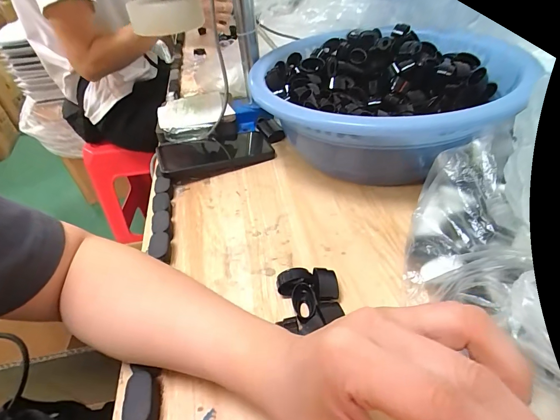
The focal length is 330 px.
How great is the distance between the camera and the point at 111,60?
728mm

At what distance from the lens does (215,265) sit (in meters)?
0.344

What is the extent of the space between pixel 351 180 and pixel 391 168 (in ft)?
0.177

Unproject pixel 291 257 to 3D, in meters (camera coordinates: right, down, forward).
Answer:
(0.012, 0.049, 0.343)

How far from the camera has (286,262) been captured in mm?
338

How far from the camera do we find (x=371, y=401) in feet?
0.391

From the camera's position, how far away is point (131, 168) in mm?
971

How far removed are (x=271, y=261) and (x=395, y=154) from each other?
0.182 metres

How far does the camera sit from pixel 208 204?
0.418m

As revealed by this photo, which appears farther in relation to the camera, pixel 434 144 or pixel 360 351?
pixel 434 144

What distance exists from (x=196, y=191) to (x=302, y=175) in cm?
14.6

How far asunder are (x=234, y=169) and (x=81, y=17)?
0.470 m

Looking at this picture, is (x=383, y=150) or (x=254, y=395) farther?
(x=383, y=150)

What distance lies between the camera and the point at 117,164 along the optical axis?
3.201ft

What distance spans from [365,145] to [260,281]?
18.2 centimetres

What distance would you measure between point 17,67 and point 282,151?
1.242 meters

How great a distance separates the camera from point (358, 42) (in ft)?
1.935

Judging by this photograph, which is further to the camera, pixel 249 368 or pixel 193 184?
pixel 193 184

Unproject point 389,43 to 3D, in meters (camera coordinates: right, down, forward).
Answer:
(0.179, -0.271, 0.540)

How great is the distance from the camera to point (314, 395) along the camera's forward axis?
0.136m

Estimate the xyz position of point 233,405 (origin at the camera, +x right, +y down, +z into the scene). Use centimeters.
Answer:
(-3.3, 13.9, 23.7)

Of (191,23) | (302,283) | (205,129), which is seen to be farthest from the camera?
(205,129)

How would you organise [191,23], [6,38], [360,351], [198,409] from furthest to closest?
[6,38]
[191,23]
[198,409]
[360,351]
